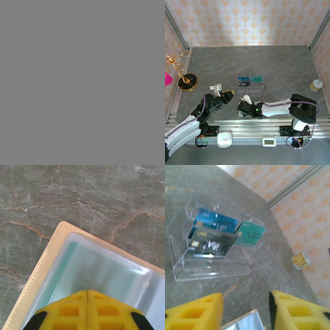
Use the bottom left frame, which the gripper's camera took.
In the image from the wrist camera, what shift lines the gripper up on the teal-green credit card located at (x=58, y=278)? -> Left 25 millimeters, then up 1 millimeter.
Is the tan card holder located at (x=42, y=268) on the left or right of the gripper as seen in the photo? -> Left.
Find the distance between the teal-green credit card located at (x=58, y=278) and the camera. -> Approx. 110 millimeters.
